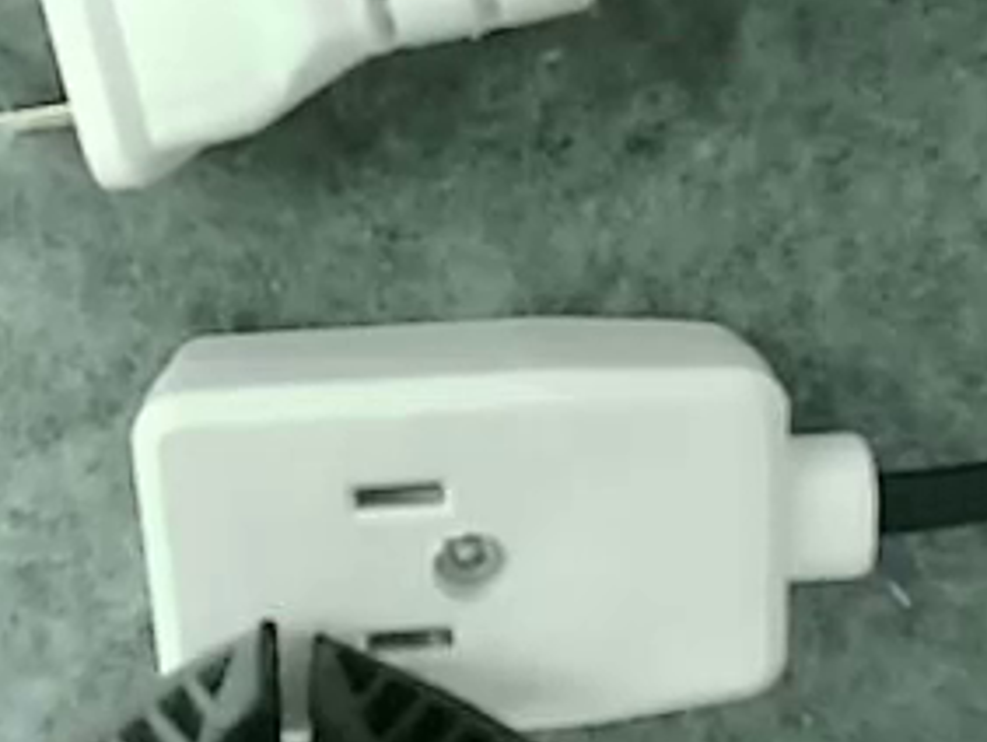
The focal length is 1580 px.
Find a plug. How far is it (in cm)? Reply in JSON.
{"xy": [558, 512], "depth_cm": 12.0}
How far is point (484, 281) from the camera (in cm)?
13.5
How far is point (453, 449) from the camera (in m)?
0.118
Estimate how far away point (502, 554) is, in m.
0.120
